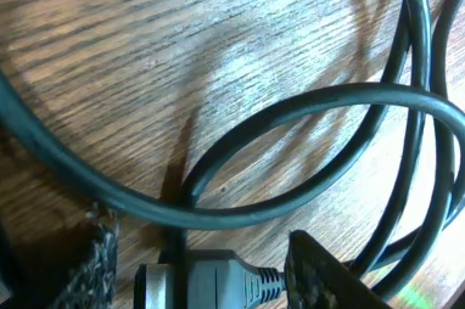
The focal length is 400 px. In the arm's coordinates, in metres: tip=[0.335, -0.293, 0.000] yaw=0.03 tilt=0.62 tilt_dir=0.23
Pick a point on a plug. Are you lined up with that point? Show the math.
Plug: at (199, 289)
Going straight down, the gripper lands at: (201, 246)
Offset right in the image ≈ -0.003 m
Offset up in the image ≈ -0.008 m
Image right, in the arm's axes = (cos(yaw), sin(yaw)) = (cos(0.03), sin(0.03)) = (1.000, 0.030)
Image up, in the arm's axes = (-sin(yaw), cos(yaw)) = (-0.030, 1.000)
Move = offset right · image right + offset up · image up = -0.003 · (1.000, 0.030) + (-0.008) · (-0.030, 1.000) = (-0.003, -0.008) m
Goal = tip + move = (0.335, -0.293) + (-0.003, -0.008) = (0.332, -0.301) m
Length of the move = √((-0.003)² + (-0.008)²) = 0.009 m
Lined up (within 0.02 m)? 0.009 < 0.02, so yes
